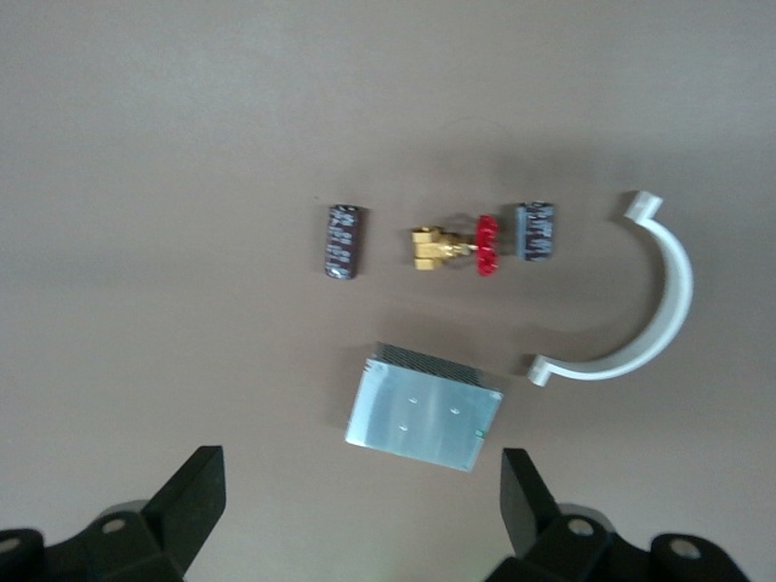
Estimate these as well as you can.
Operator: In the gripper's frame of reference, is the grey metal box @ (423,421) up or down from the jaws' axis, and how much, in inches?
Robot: 3.3 in down
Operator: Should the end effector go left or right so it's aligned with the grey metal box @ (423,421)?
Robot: right
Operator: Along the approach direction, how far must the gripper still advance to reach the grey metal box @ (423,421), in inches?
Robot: 11.2 in
